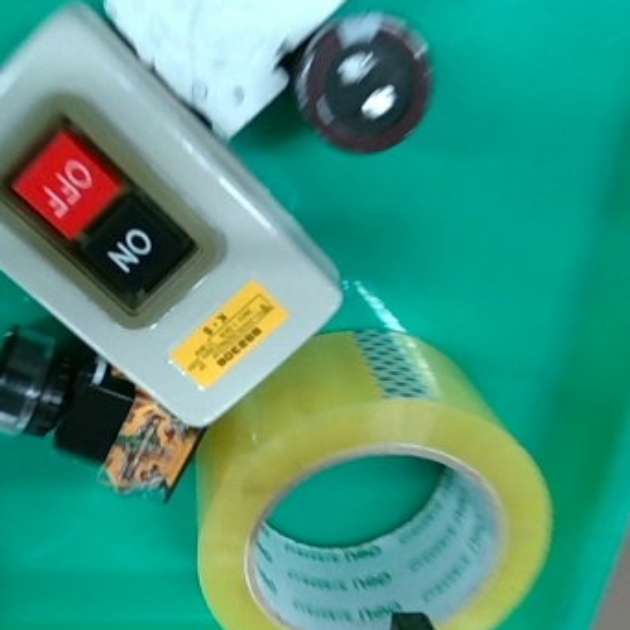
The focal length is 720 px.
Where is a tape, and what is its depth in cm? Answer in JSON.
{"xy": [359, 396], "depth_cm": 20.2}
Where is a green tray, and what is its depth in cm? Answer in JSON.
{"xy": [547, 230], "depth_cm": 22.8}
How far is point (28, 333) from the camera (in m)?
0.22
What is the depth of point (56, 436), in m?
0.22
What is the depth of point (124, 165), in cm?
16.2
